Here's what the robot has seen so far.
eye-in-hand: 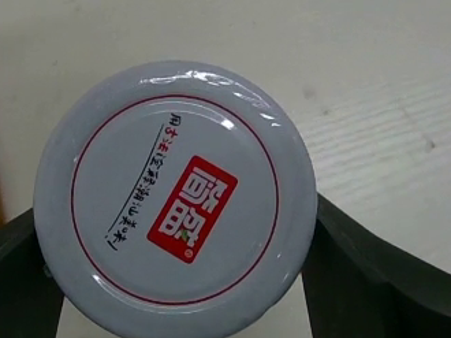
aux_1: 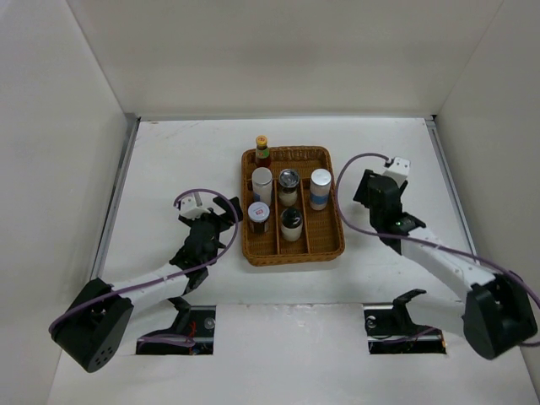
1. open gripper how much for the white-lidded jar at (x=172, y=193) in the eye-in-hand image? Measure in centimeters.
5.9 centimetres
